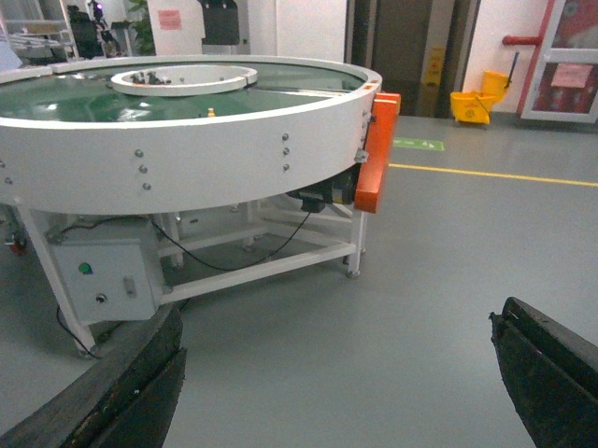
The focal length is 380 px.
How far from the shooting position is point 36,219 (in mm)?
1094

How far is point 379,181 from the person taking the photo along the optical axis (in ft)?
4.444

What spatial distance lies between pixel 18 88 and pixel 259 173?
132.5 cm

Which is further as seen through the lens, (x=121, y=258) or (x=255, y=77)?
(x=255, y=77)

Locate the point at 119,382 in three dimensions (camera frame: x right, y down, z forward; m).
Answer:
(-0.035, 0.028, 0.070)

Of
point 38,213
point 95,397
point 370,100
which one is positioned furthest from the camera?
point 370,100

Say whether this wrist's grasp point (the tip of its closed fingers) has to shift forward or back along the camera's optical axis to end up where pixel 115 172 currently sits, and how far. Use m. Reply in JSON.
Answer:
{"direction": "forward", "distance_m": 0.864}

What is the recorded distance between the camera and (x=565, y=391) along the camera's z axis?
0.077 meters

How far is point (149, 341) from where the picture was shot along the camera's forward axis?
0.080 meters

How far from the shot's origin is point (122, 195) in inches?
39.44

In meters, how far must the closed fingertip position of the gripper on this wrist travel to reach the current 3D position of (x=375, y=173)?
1.312

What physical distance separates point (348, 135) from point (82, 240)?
0.897 m

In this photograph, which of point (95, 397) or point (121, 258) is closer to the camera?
point (95, 397)

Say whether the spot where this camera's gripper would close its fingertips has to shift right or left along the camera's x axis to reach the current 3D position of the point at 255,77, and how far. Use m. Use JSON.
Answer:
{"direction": "left", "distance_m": 0.246}

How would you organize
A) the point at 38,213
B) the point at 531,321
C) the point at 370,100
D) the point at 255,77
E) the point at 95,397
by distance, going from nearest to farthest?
the point at 95,397, the point at 531,321, the point at 38,213, the point at 370,100, the point at 255,77

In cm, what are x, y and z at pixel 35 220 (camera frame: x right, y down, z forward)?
(-78.4, -3.5, 109.1)

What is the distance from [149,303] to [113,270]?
0.168 metres

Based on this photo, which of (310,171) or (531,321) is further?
(310,171)

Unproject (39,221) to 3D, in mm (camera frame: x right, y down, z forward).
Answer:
(-783, -33, 1105)

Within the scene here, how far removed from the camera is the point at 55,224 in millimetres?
1174

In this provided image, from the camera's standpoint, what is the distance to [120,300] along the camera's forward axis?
1.256 m

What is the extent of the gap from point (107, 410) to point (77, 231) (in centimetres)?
132.1

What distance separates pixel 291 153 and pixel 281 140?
2.09 inches

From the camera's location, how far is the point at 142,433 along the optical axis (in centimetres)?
7.9

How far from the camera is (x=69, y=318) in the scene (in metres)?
1.282

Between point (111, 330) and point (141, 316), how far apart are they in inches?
11.18

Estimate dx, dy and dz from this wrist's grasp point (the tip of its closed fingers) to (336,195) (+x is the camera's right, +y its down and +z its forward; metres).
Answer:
(0.101, -0.164, 1.337)
